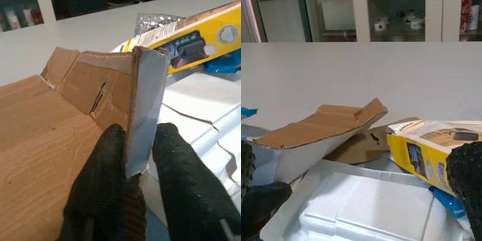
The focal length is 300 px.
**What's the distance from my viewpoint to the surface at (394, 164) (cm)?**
31.5 cm

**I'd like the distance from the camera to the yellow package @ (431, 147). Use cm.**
21.1 cm

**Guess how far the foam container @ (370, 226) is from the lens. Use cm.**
21.4 cm

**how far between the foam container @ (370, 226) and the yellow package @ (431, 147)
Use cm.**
7.0 cm

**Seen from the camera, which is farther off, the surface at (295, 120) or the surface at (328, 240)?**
the surface at (295, 120)

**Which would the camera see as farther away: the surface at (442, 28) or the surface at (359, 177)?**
the surface at (442, 28)

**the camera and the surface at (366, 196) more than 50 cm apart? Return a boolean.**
false

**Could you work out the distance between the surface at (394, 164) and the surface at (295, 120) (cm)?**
17.6 cm

